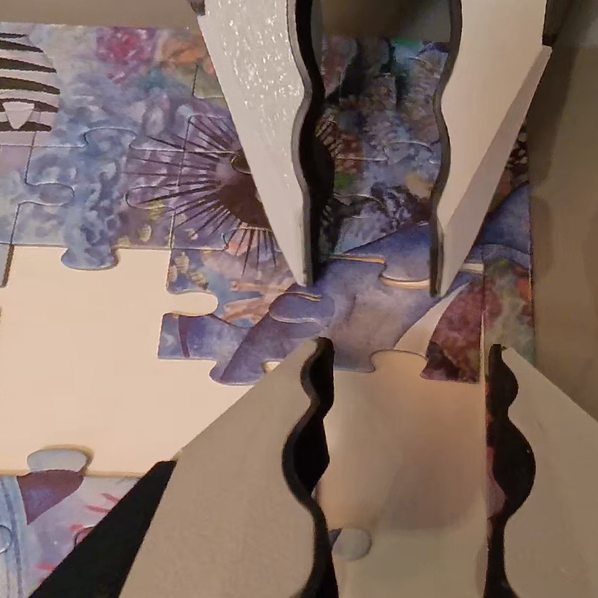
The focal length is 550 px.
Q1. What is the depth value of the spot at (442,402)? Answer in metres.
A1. 0.148

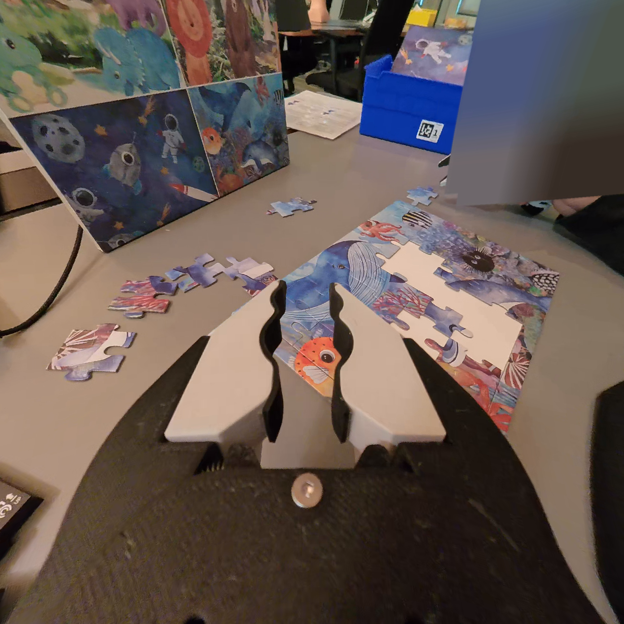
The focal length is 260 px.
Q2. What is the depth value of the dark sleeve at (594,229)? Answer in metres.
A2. 0.318

